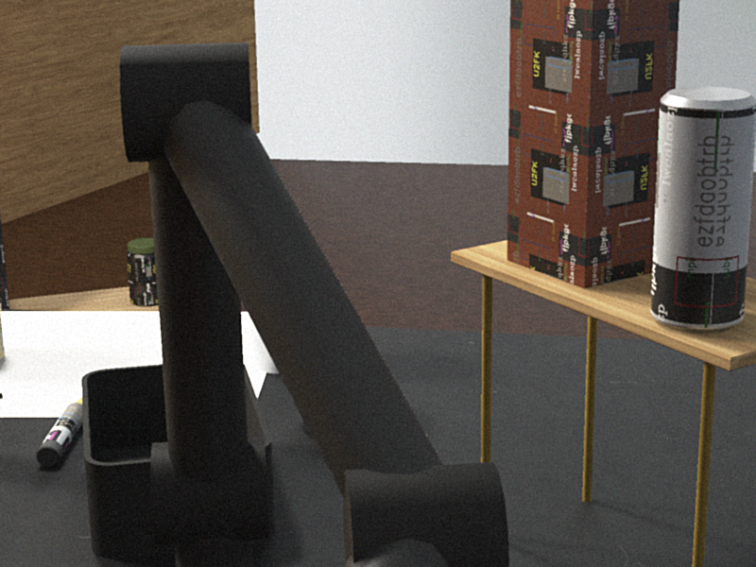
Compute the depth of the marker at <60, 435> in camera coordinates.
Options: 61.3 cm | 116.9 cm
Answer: 116.9 cm
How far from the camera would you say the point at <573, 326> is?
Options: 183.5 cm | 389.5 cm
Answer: 389.5 cm
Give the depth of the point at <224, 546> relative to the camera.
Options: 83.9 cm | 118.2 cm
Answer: 83.9 cm
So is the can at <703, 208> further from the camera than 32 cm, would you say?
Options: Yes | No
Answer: Yes
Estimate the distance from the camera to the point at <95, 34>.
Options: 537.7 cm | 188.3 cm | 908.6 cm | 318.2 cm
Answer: 537.7 cm
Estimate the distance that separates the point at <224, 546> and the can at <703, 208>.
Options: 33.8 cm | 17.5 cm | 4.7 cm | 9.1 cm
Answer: 33.8 cm
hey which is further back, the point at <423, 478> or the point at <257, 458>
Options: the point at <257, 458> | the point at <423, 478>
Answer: the point at <257, 458>
